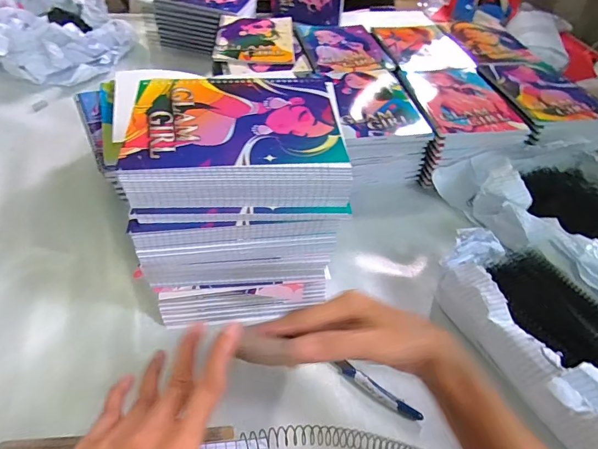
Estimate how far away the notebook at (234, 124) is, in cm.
38.2
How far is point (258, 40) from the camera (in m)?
0.780
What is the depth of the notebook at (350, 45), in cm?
78.8
